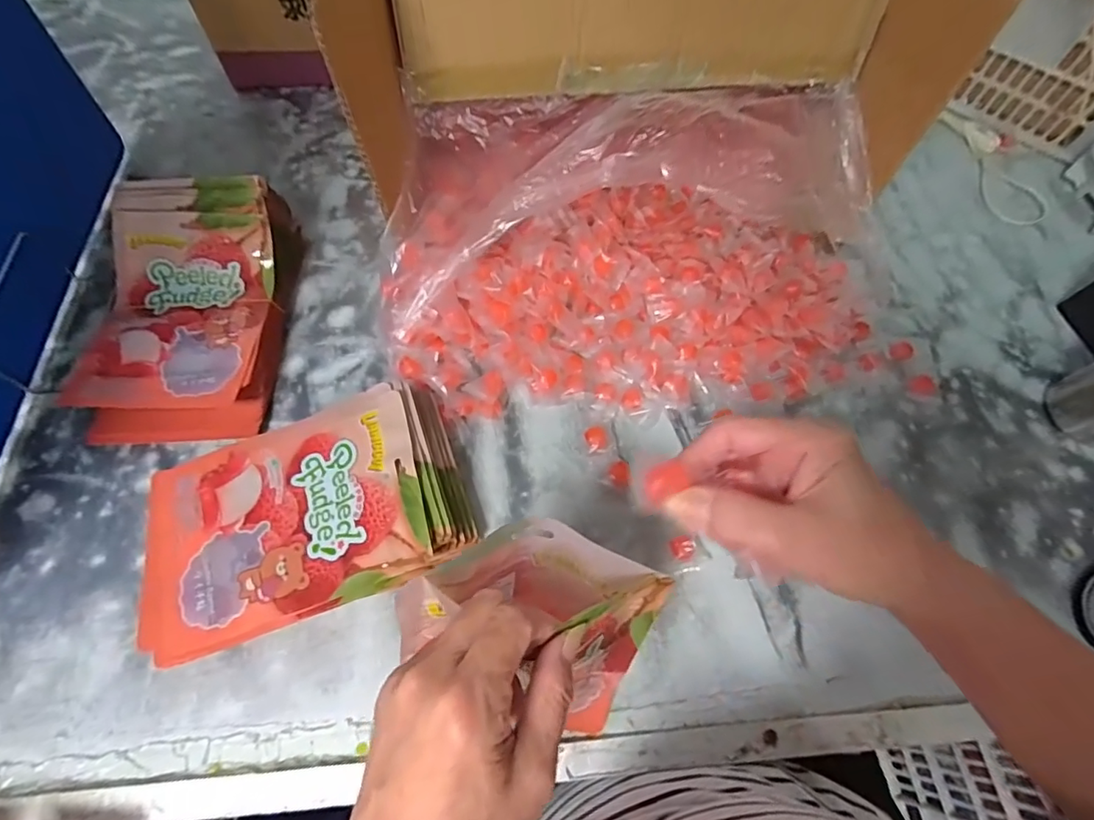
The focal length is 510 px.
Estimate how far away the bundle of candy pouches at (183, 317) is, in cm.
51.4
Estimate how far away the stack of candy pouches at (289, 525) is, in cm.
43.1
